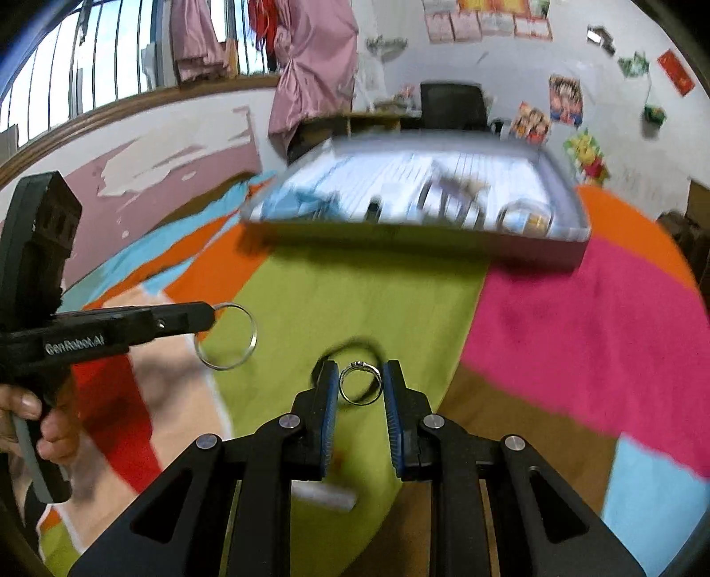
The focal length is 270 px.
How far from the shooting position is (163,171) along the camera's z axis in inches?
29.03

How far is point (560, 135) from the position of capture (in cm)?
121.4

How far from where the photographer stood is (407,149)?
1.221ft

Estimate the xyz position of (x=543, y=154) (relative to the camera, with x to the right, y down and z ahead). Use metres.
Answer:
(0.249, -0.193, 0.262)

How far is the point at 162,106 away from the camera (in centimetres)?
61.6

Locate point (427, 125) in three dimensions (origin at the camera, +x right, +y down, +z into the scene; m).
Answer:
(0.449, -1.104, 1.435)

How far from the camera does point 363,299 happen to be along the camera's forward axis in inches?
8.88

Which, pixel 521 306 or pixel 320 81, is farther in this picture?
pixel 320 81

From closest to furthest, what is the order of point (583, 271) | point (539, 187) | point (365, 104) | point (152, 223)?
1. point (583, 271)
2. point (539, 187)
3. point (152, 223)
4. point (365, 104)

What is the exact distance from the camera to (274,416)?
18.4cm

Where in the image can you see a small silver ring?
[360,383]

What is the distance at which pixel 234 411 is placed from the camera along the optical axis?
187mm

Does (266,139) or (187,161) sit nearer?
(187,161)

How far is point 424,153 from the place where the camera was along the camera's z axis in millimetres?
355

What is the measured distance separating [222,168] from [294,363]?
3.536 feet

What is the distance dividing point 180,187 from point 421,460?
44.25 inches

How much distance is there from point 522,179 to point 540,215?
92 millimetres

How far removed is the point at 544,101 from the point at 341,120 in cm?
147.1
